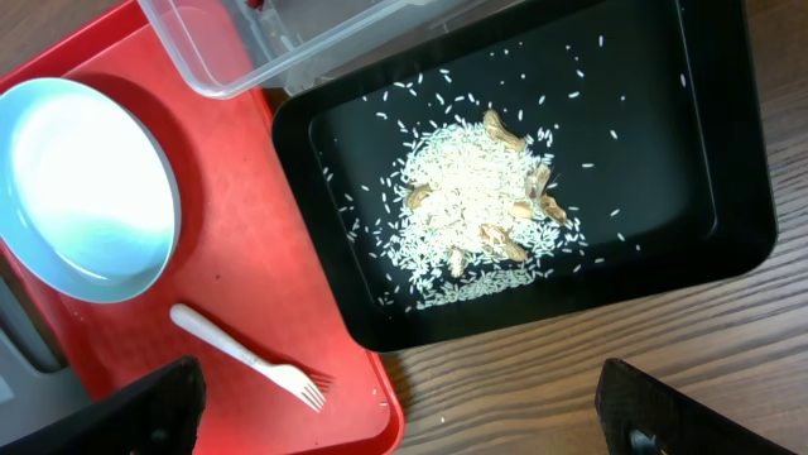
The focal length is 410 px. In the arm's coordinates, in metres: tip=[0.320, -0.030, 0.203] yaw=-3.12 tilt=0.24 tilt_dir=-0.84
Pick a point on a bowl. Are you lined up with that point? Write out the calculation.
Bowl: at (91, 195)
Spot straight below the gripper: (446, 205)
Error right in the picture: about -0.302 m
Error up in the picture: about -0.004 m
Picture right, in the arm's axes = (cos(yaw), sin(yaw)) = (cos(-3.12), sin(-3.12)) = (-1.000, -0.022)
Picture up, in the arm's axes = (-sin(yaw), cos(yaw)) = (0.022, -1.000)
Move = error right * picture right + error up * picture up = -0.302 * (-1.000, -0.022) + (-0.004) * (0.022, -1.000) = (0.302, 0.011) m
Target = tip + move = (0.320, -0.030) + (0.302, 0.011) = (0.622, -0.019) m
Distance to move = sqrt(0.302^2 + 0.011^2) = 0.302 m
Lined up (within 0.02 m)? 0.302 >= 0.02, so no
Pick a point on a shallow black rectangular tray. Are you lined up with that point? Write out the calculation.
Shallow black rectangular tray: at (679, 172)
Spot straight below the gripper: (446, 205)
Error right in the picture: about 0.149 m
Error up in the picture: about 0.028 m
Picture right, in the arm's axes = (cos(yaw), sin(yaw)) = (cos(-3.12), sin(-3.12)) = (-1.000, -0.022)
Picture up, in the arm's axes = (-sin(yaw), cos(yaw)) = (0.022, -1.000)
Move = error right * picture right + error up * picture up = 0.149 * (-1.000, -0.022) + 0.028 * (0.022, -1.000) = (-0.148, -0.031) m
Target = tip + move = (0.320, -0.030) + (-0.148, -0.031) = (0.172, -0.061) m
Distance to move = sqrt((-0.148)^2 + (-0.031)^2) = 0.151 m
Lined up (within 0.02 m)? 0.151 >= 0.02, so no
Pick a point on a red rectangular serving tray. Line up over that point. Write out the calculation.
Red rectangular serving tray: at (245, 272)
Spot straight below the gripper: (446, 205)
Error right in the picture: about -0.165 m
Error up in the picture: about -0.065 m
Picture right, in the arm's axes = (cos(yaw), sin(yaw)) = (cos(-3.12), sin(-3.12)) = (-1.000, -0.022)
Picture up, in the arm's axes = (-sin(yaw), cos(yaw)) = (0.022, -1.000)
Move = error right * picture right + error up * picture up = -0.165 * (-1.000, -0.022) + (-0.065) * (0.022, -1.000) = (0.164, 0.069) m
Target = tip + move = (0.320, -0.030) + (0.164, 0.069) = (0.484, 0.039) m
Distance to move = sqrt(0.164^2 + 0.069^2) = 0.178 m
Already lined up (within 0.02 m)? 0.178 >= 0.02, so no
